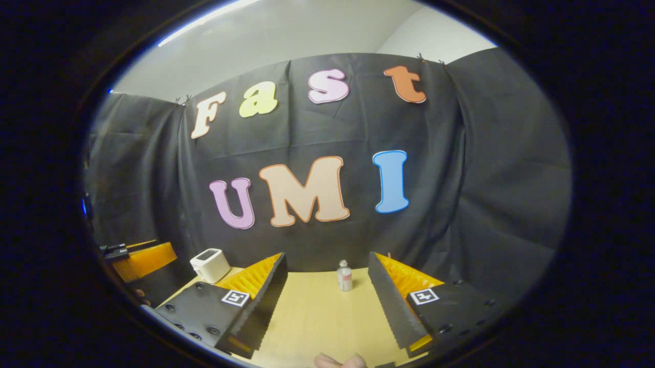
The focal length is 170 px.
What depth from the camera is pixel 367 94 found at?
2.187ft

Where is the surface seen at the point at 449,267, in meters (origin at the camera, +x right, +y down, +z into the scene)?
(0.735, 0.548, 0.686)

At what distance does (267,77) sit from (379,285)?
1038 millimetres

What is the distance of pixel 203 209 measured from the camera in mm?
707

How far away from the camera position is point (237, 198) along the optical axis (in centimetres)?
74.7

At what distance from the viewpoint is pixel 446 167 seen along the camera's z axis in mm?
687

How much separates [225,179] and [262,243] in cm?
42.0

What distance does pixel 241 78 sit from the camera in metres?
0.663

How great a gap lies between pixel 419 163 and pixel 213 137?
108.5 centimetres

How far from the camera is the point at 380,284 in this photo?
102mm

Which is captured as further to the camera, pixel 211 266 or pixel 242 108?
pixel 242 108

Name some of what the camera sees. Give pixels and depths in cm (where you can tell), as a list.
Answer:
- white toaster (210,265): 58.5 cm
- small bottle (345,276): 55.6 cm
- wooden table (317,317)

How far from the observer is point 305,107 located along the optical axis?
2.242ft

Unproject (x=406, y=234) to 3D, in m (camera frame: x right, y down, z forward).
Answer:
(0.395, 0.265, 0.738)

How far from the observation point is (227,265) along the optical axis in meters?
0.705

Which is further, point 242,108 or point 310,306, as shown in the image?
point 242,108

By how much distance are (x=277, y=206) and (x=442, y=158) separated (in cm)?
85.5

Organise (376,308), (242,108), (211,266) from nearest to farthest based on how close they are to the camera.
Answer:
1. (376,308)
2. (211,266)
3. (242,108)
